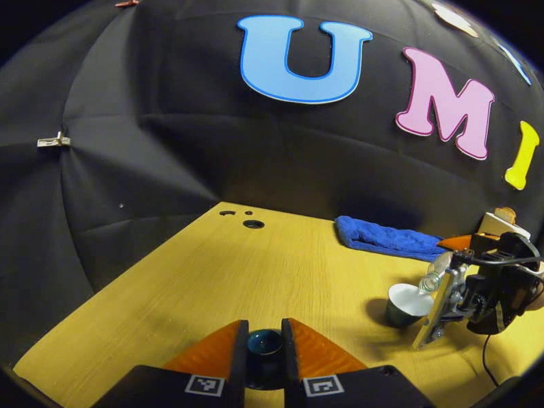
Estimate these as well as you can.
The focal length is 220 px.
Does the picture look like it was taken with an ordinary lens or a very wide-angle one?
It looks like a very wide-angle lens, since the view is curved and the corners are dark.
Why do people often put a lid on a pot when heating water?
A lid keeps heat in, so the water boils sooner.
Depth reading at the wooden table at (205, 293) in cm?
26.9 centimetres.
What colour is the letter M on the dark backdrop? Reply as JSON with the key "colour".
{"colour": "pink"}
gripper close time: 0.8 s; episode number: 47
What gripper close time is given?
0.8 s
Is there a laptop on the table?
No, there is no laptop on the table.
